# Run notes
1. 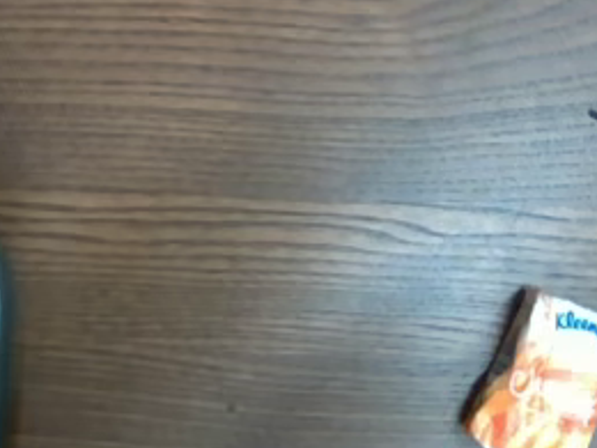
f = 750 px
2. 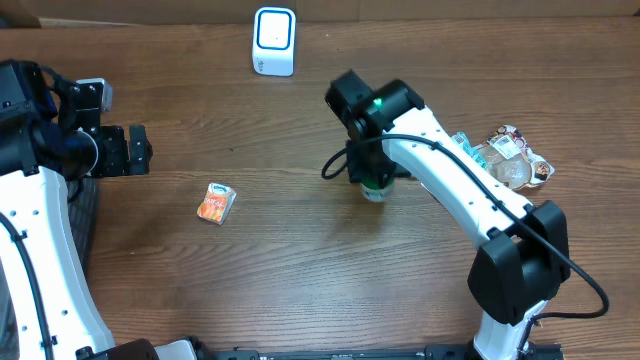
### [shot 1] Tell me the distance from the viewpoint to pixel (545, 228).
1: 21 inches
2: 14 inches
2

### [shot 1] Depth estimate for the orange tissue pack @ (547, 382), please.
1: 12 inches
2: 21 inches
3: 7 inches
1

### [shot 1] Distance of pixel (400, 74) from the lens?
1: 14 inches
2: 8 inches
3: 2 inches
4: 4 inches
1

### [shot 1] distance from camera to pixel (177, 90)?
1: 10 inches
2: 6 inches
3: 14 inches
3

